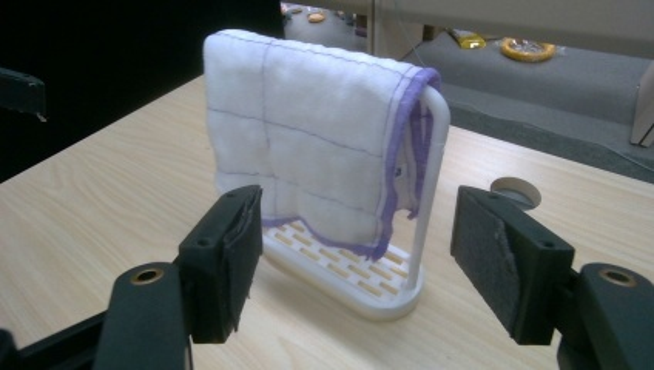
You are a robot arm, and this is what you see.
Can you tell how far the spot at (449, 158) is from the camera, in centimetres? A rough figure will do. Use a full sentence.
The distance from the camera to the spot at (449, 158) is 40 cm.

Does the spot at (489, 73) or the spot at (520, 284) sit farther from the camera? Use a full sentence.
Between the spot at (520, 284) and the spot at (489, 73), the one that lies farther from the camera is the spot at (489, 73).

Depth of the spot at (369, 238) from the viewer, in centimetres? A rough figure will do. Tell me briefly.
The spot at (369, 238) sits 22 cm from the camera.

